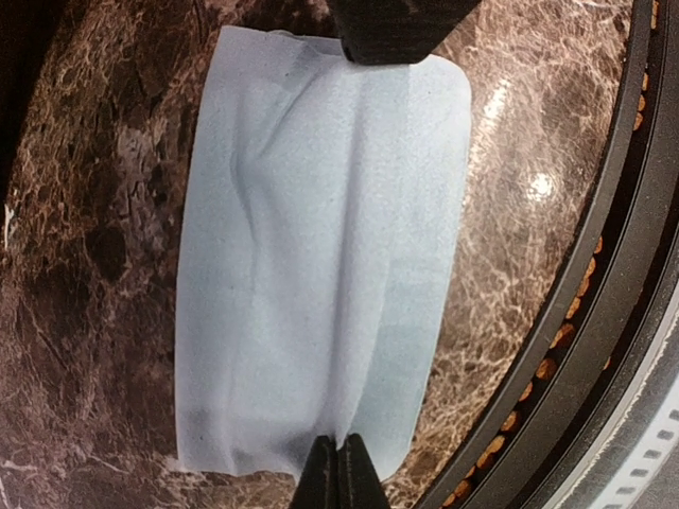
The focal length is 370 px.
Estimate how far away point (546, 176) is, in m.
0.092
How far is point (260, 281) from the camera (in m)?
0.092
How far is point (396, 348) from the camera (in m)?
0.099
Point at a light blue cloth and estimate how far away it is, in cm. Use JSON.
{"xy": [329, 164], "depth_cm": 8.4}
